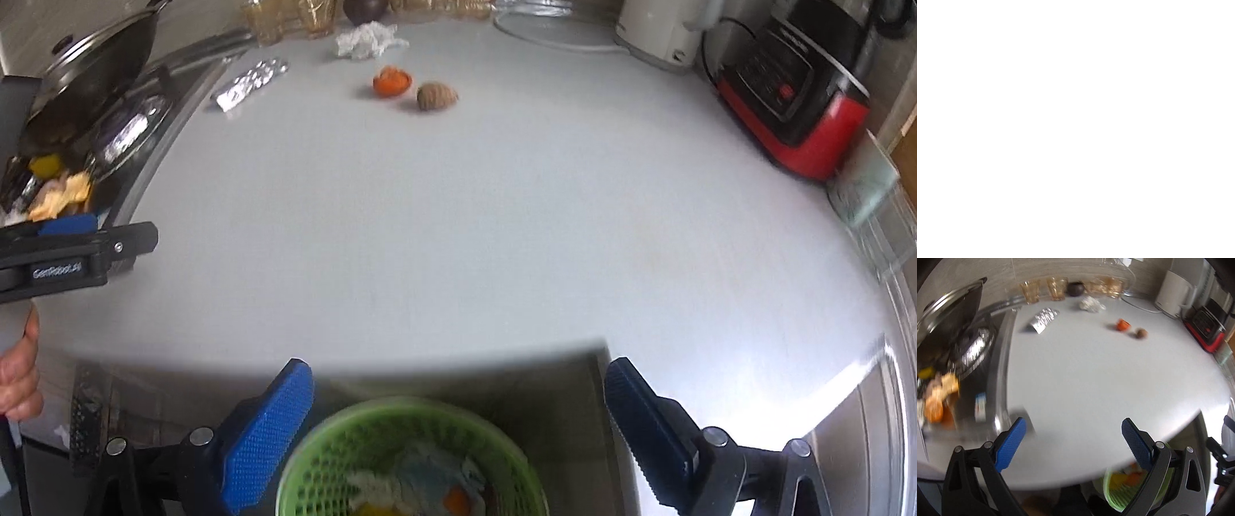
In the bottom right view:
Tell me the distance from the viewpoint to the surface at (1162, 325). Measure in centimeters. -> It's about 32.5 centimeters away.
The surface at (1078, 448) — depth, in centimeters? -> About 15.7 centimeters from the camera.
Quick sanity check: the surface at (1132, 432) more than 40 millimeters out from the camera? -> Yes
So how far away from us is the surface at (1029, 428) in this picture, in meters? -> It's about 0.169 meters away.
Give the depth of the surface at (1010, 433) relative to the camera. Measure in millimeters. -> It's 81 millimeters away.
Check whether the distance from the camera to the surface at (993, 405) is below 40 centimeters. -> Yes
